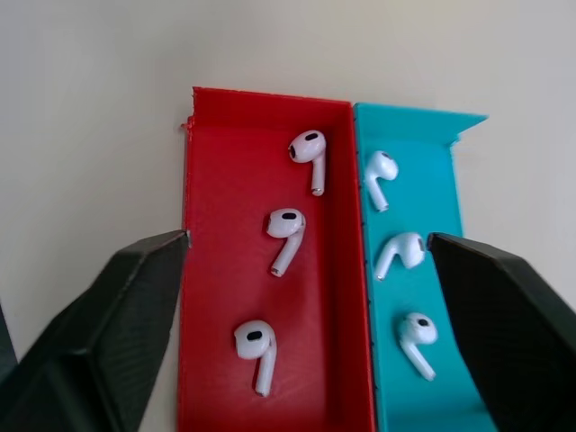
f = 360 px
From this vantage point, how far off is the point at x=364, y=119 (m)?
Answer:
The z-distance from the camera to the point at x=364, y=119 is 0.209 m.
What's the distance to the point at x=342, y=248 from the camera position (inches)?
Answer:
The point at x=342, y=248 sits 7.6 in from the camera.
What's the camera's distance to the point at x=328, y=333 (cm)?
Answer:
The depth of the point at x=328, y=333 is 19.1 cm.
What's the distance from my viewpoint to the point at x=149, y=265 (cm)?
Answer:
Seen from the camera, the point at x=149, y=265 lies at a depth of 7.3 cm.
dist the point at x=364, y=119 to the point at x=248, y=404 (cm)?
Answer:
The point at x=364, y=119 and the point at x=248, y=404 are 16.8 cm apart.
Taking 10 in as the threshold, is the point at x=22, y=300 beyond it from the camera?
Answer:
no
